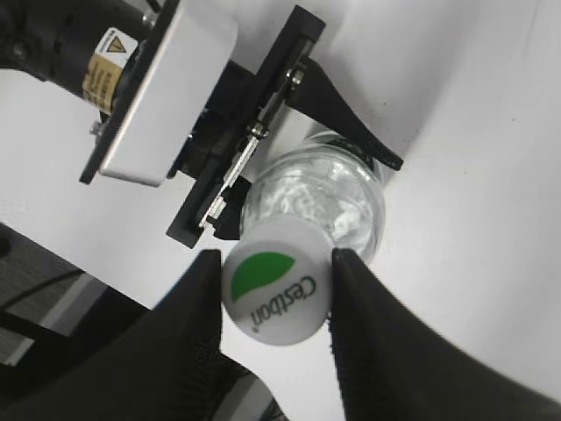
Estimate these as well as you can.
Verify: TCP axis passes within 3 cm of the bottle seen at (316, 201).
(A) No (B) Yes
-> B
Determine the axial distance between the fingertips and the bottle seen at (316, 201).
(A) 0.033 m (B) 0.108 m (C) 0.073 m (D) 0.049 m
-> A
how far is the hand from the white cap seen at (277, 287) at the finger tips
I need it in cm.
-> 1.4 cm
